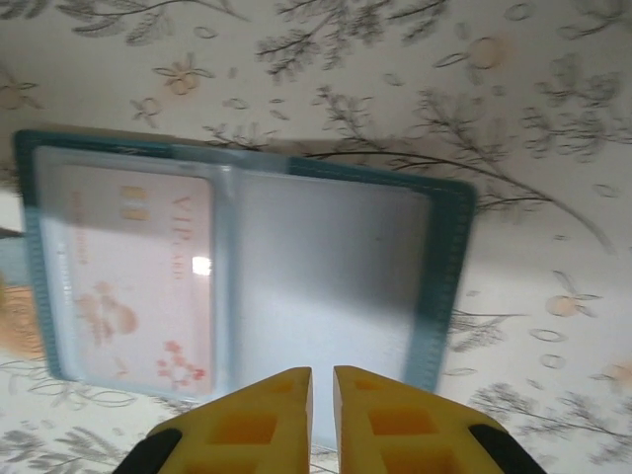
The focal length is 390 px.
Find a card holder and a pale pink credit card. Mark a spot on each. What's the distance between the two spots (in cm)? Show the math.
Card holder: at (321, 266), depth ≈ 13.9 cm
Pale pink credit card: at (136, 226), depth ≈ 13.4 cm
Difference across the image ≈ 6.6 cm
Depth difference = 13.9 - 13.4 = 0.5 cm
Straight-line distance = sqrt(difference across the image^2 + depth difference^2) = sqrt(6.6^2 + 0.5^2) = 6.6 cm
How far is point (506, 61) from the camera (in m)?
0.12
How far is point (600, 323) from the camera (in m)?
0.14
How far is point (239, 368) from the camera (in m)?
0.15
